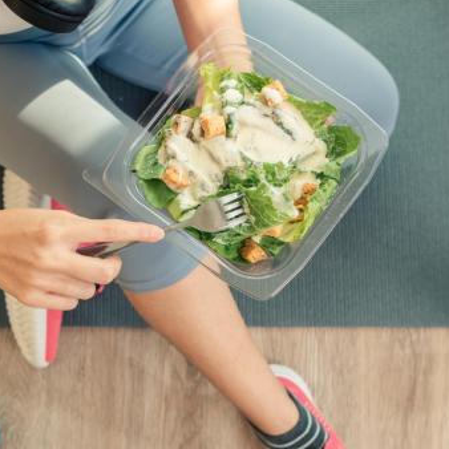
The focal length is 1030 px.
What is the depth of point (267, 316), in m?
1.242
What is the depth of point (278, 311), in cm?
124.1
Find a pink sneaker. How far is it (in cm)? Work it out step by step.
Pixel: (23, 315)
Opposite edges: (19, 177), (39, 367)
Size in the image = sqrt((39 - 19)^2 + (367 - 177)^2) = 191 px
True size: about 22.1 cm
Depth = focal length * true size / size in the image = 1030 * 22.1 / 191 = 119.2 cm
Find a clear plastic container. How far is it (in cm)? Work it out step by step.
Pixel: (185, 98)
Opposite edges: (121, 144), (368, 181)
Size in the image = sqrt((368 - 121)^2 + (181 - 144)^2) = 250 px
True size: about 23.6 cm
Depth = focal length * true size / size in the image = 1030 * 23.6 / 250 = 97.2 cm
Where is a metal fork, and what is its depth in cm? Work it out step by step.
Pixel: (198, 221)
Opposite edges: (79, 253), (243, 206)
Size in the image = sqrt((243 - 79)^2 + (253 - 206)^2) = 171 px
True size: about 14.8 cm
Depth = focal length * true size / size in the image = 1030 * 14.8 / 171 = 89.1 cm
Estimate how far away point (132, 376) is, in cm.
124.3
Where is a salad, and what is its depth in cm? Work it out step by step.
Pixel: (247, 160)
Opposite edges: (133, 162), (356, 149)
Size in the image = sqrt((356 - 133)^2 + (162 - 149)^2) = 223 px
True size: about 19.6 cm
Depth = focal length * true size / size in the image = 1030 * 19.6 / 223 = 90.5 cm
